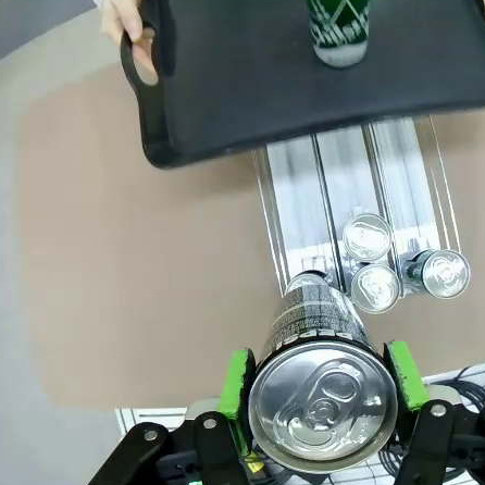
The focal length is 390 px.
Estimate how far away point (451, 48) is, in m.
0.362
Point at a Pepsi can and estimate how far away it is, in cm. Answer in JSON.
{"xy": [322, 397], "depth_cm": 12.8}
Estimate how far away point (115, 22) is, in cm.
33.5
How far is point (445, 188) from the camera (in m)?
0.524
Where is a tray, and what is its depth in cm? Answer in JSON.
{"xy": [248, 70], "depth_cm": 38.9}
